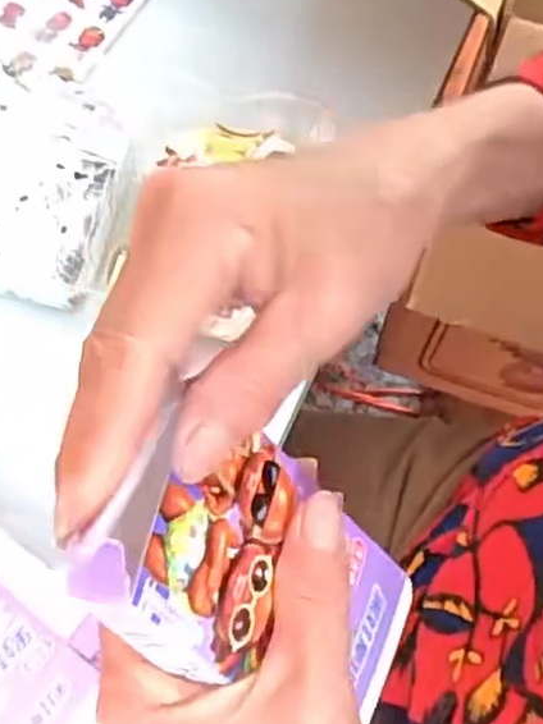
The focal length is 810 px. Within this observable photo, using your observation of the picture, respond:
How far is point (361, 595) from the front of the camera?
0.877 feet

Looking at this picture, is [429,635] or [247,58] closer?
[429,635]

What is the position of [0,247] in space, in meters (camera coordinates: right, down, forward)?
(-0.158, -0.067, 0.462)

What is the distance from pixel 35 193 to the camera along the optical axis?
0.476 m

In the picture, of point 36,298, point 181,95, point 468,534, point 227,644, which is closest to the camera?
point 227,644

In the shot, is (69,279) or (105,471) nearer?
(105,471)

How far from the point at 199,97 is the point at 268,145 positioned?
8.6 cm

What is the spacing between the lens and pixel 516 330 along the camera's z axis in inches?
18.77

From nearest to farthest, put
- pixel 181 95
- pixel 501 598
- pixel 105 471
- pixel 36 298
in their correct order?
1. pixel 105 471
2. pixel 501 598
3. pixel 36 298
4. pixel 181 95

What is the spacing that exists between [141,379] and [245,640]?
7.8 centimetres

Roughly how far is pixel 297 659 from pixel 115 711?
5.0 cm

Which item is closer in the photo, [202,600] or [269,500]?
[202,600]

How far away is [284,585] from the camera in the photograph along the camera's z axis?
222 mm

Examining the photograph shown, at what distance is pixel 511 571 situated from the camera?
0.324 m

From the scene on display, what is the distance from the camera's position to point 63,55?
0.552 m

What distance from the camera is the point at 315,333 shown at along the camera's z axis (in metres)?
0.214

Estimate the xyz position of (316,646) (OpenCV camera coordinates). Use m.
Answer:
(0.012, 0.075, 0.216)

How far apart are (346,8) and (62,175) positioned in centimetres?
25.5

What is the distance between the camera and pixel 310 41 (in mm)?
582

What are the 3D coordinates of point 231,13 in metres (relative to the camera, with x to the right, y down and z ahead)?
(-0.029, -0.250, 0.580)

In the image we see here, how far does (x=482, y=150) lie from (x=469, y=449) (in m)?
0.319

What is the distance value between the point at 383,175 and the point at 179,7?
1.355 feet

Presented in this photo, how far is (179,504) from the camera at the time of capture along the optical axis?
204 millimetres
